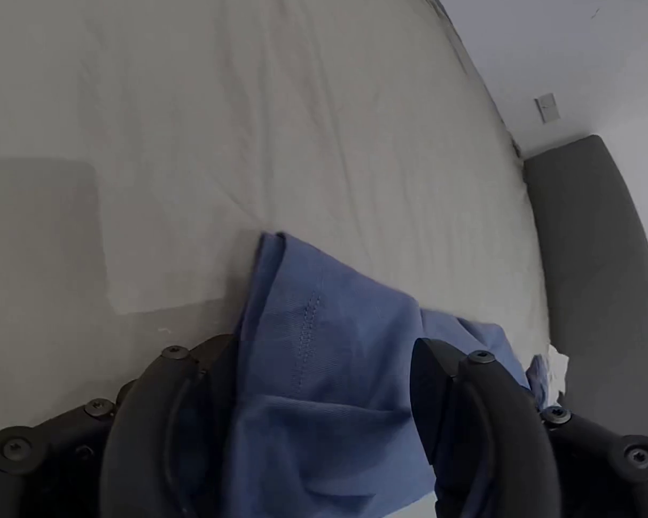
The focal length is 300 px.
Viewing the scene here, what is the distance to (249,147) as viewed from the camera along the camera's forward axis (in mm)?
121

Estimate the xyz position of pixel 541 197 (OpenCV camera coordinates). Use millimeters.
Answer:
(1065, -260, 1215)

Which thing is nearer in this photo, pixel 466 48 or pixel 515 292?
pixel 515 292

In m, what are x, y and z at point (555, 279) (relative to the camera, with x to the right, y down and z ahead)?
(0.949, 0.126, 1.025)

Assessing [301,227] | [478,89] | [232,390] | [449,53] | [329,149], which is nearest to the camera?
[232,390]

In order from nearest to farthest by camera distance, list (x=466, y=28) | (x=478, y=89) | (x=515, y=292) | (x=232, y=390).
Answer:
(x=232, y=390), (x=515, y=292), (x=478, y=89), (x=466, y=28)

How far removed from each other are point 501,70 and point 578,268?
935 millimetres

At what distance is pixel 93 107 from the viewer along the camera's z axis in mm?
74

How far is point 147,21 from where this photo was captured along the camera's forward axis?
0.284 ft

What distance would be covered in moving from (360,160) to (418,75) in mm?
233

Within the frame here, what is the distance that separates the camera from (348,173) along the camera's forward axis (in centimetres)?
16.8

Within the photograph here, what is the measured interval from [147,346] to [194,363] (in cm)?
1.6

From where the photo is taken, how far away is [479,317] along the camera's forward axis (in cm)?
30.1

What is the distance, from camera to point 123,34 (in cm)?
8.0

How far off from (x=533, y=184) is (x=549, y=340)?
802mm

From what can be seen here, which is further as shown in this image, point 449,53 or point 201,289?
point 449,53

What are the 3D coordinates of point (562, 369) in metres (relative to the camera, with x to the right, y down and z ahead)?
(0.809, 0.427, 0.808)

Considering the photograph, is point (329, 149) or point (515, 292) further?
point (515, 292)

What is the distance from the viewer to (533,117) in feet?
3.850

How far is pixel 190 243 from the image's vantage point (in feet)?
0.323

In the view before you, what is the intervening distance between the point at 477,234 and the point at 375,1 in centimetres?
33.0

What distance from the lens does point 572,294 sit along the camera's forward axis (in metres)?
0.941
